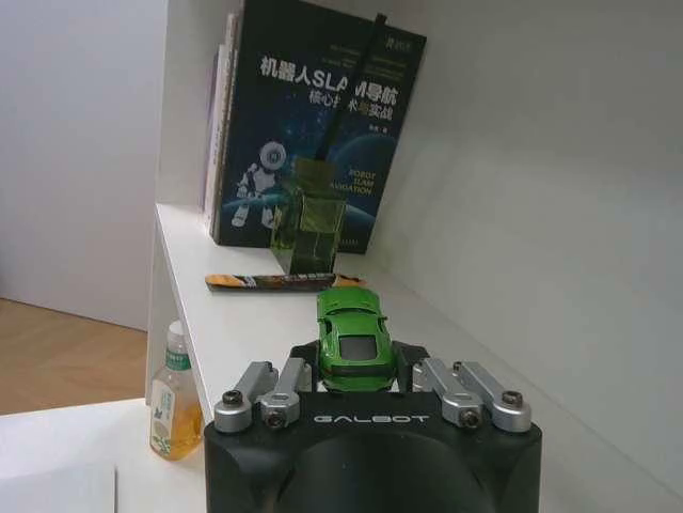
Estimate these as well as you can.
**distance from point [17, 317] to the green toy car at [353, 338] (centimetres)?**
242.6 centimetres

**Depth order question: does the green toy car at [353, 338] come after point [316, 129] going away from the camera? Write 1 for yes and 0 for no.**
0

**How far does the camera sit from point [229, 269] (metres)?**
0.415 metres

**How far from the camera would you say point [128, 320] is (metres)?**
2.155 metres

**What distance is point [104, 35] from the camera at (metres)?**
1.684 metres

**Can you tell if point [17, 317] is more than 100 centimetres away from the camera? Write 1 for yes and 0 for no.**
1

